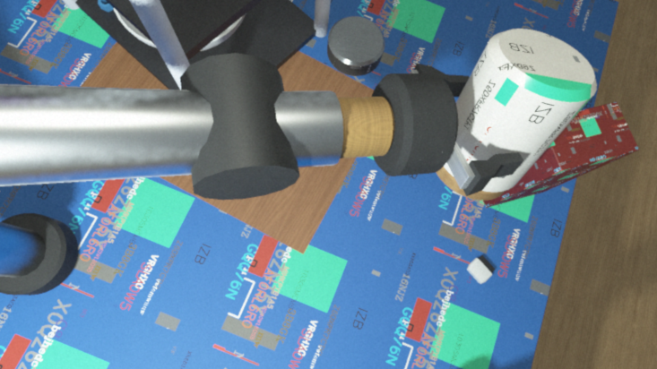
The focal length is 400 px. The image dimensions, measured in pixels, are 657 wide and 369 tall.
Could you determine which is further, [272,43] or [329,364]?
[272,43]

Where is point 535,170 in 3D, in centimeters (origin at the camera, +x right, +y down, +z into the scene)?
(23.4, -1.6, 44.0)

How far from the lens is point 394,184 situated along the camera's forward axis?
1.861 feet

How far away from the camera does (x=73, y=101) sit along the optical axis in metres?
0.23

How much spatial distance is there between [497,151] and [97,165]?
28.8 cm

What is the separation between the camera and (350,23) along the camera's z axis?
1.953 ft

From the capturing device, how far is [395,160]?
1.003 ft

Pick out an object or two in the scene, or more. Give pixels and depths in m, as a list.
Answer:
- can [355,46]: 0.585 m
- jar [519,102]: 0.289 m
- plug [480,269]: 0.532 m

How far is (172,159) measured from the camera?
9.92 inches

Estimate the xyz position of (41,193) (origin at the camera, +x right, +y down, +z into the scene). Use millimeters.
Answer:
(-375, 12, 531)

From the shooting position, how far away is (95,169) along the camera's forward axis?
238 mm

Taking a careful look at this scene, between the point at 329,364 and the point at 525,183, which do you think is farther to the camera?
the point at 329,364

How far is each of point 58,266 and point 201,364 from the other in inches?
8.06

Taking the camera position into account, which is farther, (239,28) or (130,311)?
(239,28)

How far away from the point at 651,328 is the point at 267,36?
1.51 metres

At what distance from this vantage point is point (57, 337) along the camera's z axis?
1.585 ft

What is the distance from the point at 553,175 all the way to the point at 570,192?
0.20 metres

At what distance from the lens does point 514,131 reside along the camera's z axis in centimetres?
30.5
